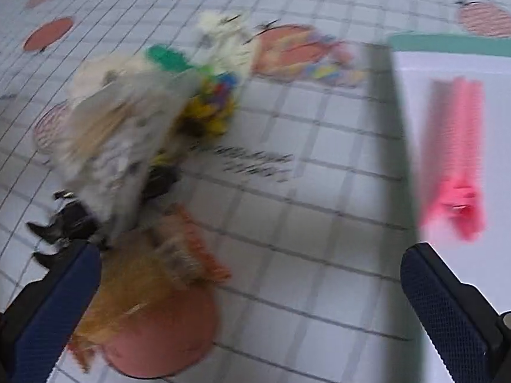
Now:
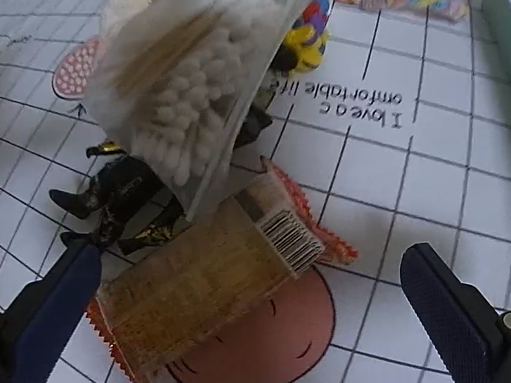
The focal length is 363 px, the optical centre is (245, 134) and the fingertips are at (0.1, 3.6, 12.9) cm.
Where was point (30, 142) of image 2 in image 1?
[15, 185]
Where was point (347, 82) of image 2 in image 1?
[249, 145]
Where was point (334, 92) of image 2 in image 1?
[237, 153]
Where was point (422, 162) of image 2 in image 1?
[299, 209]
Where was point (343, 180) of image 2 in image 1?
[233, 222]
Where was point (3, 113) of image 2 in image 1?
out of view
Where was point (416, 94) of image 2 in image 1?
[306, 154]
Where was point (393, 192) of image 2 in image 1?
[271, 232]
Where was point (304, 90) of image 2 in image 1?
[214, 152]
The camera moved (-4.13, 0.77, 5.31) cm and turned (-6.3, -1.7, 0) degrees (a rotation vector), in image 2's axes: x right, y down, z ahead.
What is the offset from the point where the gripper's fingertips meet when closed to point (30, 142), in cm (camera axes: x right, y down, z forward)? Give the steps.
Same point in image 1: (15, 185)
Lens distortion: too large to triangulate
Depth ≈ 18.6 cm
Right of the camera ≈ -12.6 cm
Down from the camera ≈ 0.5 cm
From the fingertips = (right, down, depth) − fingertips = (-12.6, 0.5, 18.6) − (0.1, 3.6, 12.9) = (-12.7, -3.1, 5.7) cm
Is that point where the fingertips would close? no
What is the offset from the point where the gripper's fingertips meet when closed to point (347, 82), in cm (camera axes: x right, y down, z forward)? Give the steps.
Same point in image 1: (249, 145)
Lens distortion: small
Corrected for the turn = (249, 145) rotated by (6.3, 1.7, 0) degrees = (260, 105)
Disparity in x = 260 − 347 = -87 px
Pixels from centre = 260 − 245 = 15 px
Depth = (focal length × move right − pixels from centre × move ahead) / disparity = (363 × (-4.13) − 15 × 5.31) / (-87) = (-1499.19 − 79.65) / (-87) = -1578.84 / (-87) = 18.1 cm
Right of the camera ≈ 5.3 cm
Down from the camera ≈ -2.7 cm
From the fingertips = (right, down, depth) − fingertips = (5.3, -2.7, 18.1) − (0.1, 3.6, 12.9) = (5.2, -6.3, 5.2) cm
Is that point where the fingertips would close? no
